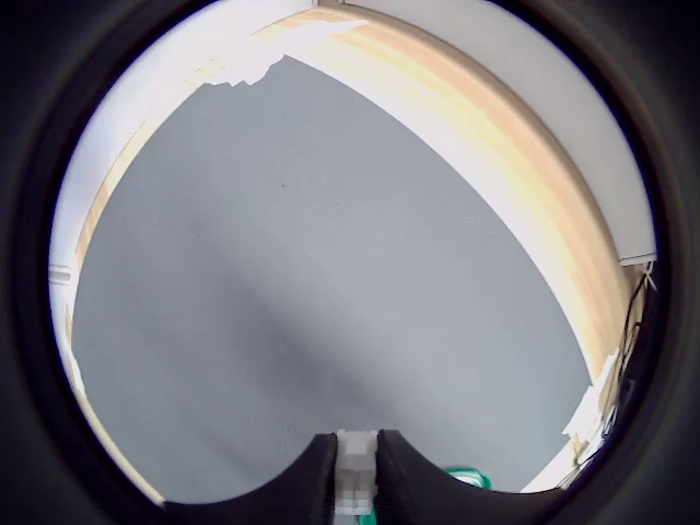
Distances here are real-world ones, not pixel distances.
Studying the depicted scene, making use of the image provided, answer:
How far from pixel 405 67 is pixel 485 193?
8.9 cm

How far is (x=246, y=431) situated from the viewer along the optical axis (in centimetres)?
12.2

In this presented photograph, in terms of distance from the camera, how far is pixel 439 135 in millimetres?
133

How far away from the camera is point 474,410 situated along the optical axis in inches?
4.96

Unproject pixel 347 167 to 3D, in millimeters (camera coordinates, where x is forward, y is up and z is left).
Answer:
(131, 45, 3)

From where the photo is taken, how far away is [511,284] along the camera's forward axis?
5.11 inches

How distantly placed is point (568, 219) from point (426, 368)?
0.403ft

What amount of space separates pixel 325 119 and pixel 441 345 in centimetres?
11.7

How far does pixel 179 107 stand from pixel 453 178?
174mm

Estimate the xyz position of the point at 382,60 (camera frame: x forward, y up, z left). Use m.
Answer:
(0.137, 0.126, -0.017)

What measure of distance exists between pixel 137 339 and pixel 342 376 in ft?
0.391

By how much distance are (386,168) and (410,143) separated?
19mm

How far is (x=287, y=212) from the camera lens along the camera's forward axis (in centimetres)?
12.9

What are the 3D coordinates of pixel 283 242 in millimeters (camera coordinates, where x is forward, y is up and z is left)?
(128, 12, 29)

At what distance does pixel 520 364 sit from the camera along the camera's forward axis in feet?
0.419

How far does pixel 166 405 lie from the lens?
121mm

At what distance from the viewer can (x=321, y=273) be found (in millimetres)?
128

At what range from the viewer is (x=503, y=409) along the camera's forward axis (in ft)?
0.414
